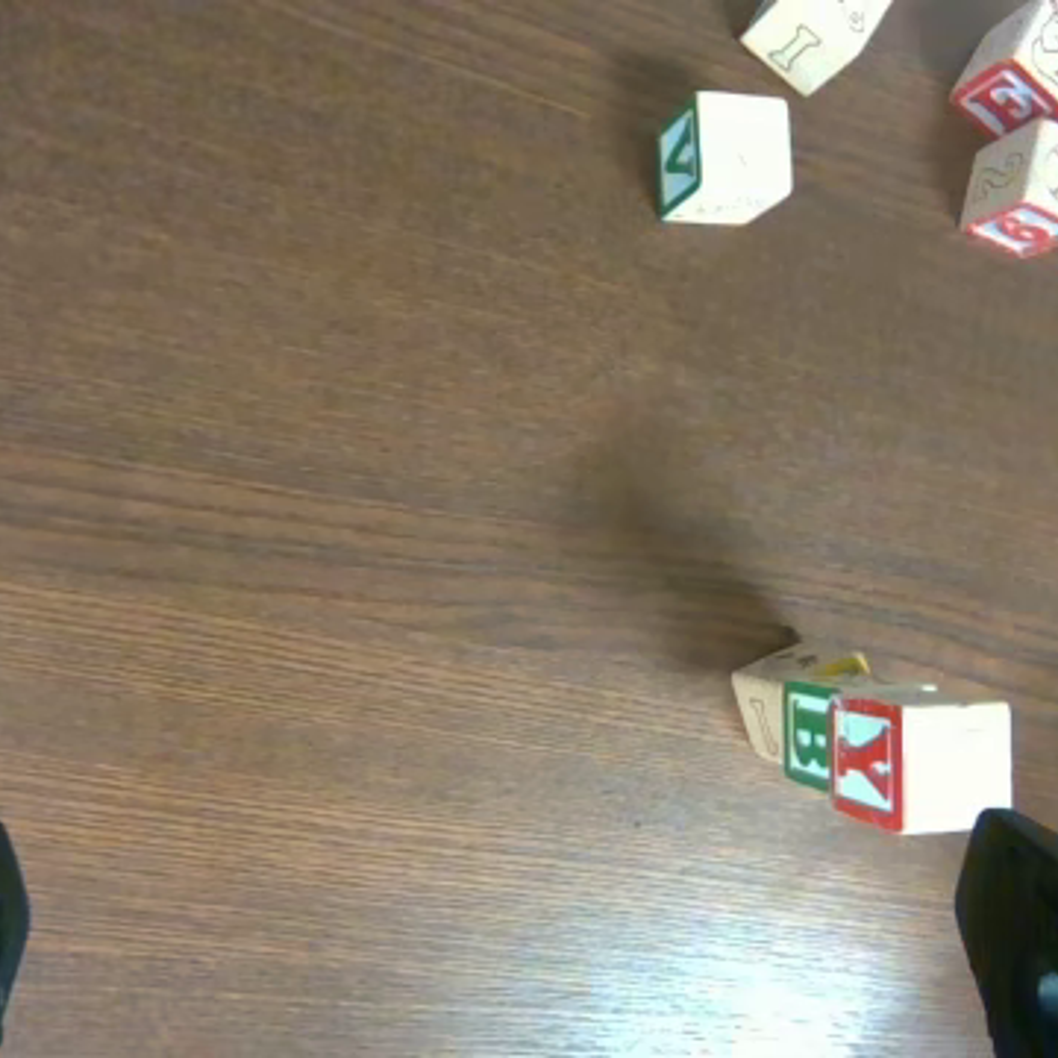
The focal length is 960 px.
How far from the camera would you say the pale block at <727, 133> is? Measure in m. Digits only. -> 0.286
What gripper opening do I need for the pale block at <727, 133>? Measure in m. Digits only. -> 0.039
